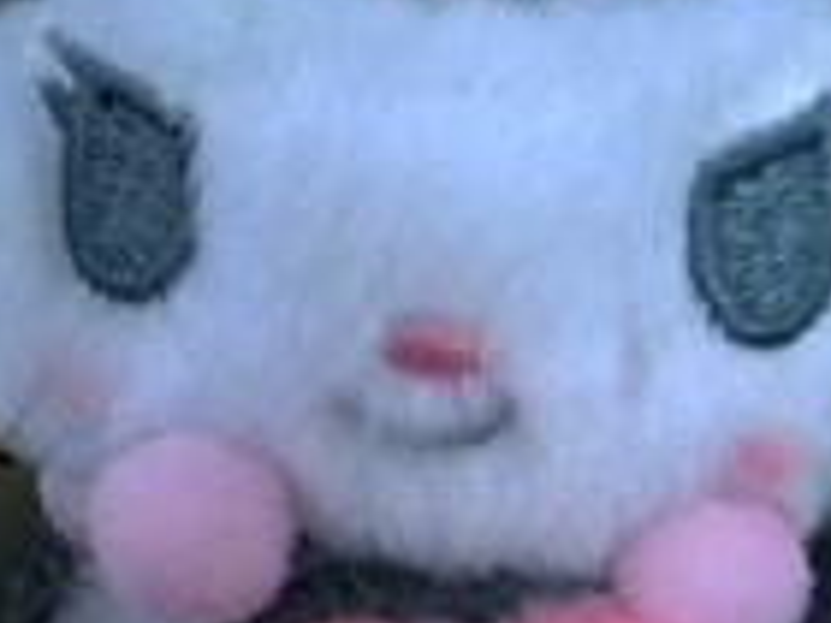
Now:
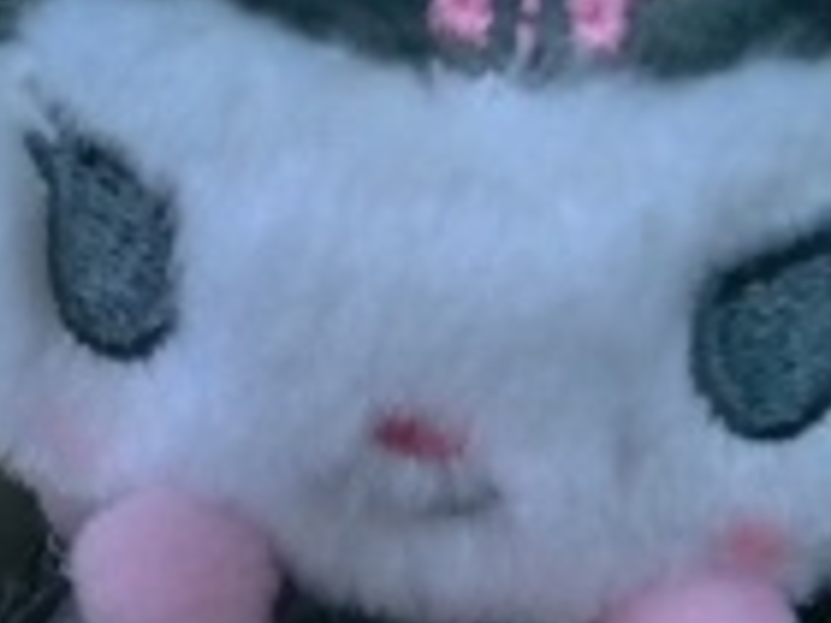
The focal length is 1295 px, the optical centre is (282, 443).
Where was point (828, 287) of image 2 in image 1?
moved
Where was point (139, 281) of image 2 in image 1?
moved
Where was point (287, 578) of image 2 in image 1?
moved
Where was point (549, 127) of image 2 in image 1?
moved
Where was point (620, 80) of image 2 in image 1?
moved
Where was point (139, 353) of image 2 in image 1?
moved
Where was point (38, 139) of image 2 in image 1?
moved
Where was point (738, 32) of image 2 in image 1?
moved
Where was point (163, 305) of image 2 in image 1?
moved
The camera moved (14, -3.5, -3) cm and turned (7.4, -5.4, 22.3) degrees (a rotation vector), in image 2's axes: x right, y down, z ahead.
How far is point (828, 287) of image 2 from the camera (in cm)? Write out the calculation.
Match in image 1: it moved, so can't triangulate
Depth by eye ≈ 6.8 cm
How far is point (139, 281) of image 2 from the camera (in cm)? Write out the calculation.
Match in image 1: it moved, so can't triangulate
Depth by eye ≈ 7.0 cm
